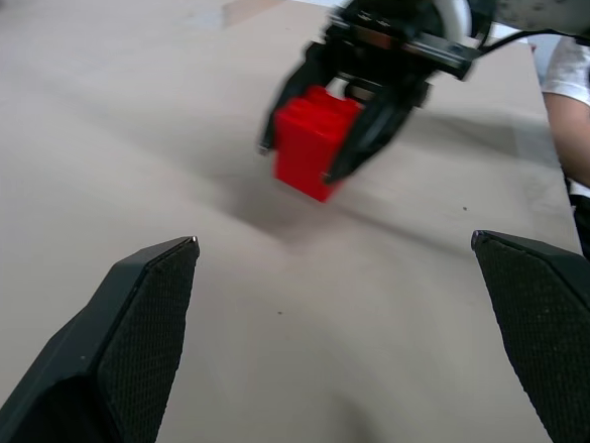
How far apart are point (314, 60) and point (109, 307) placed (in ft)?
0.57

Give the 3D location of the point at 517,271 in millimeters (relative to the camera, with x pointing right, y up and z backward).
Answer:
(46, -10, -81)

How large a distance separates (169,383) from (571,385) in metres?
0.07

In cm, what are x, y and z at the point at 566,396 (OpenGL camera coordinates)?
(4.6, -3.0, -6.5)

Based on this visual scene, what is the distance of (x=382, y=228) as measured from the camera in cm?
21.9

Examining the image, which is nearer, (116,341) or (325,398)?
(116,341)

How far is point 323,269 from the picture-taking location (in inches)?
7.55

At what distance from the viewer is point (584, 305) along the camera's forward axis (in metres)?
0.06

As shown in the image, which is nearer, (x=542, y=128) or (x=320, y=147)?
(x=320, y=147)

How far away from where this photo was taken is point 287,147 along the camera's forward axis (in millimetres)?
190

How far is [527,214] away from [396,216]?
90mm

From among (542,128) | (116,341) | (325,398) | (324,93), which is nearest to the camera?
(116,341)

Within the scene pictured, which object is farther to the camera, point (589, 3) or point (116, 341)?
point (589, 3)

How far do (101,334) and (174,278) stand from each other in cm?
2.6

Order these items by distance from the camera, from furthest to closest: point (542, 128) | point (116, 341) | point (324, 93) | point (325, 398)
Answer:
point (542, 128) > point (324, 93) > point (325, 398) > point (116, 341)

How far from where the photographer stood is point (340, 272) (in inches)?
7.53

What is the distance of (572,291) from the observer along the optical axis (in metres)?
0.07

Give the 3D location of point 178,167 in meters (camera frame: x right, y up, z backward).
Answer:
(-0.073, 0.034, -0.251)

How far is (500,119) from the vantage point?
0.36m

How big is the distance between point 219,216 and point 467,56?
0.14 m

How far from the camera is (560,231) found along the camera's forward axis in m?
0.23

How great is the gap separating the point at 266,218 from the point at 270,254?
0.03 m

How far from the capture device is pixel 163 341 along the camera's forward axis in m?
0.08
